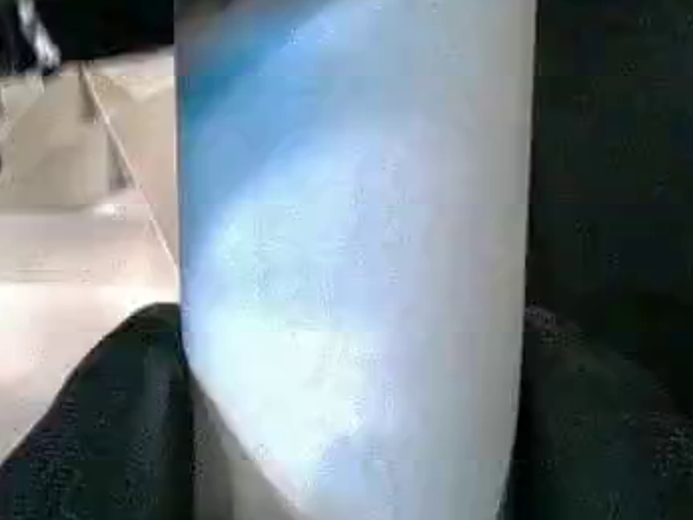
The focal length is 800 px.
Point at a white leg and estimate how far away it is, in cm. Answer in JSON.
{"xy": [358, 43], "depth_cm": 7.6}
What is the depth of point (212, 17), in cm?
8.3
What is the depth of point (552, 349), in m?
0.09
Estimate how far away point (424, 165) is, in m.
0.08
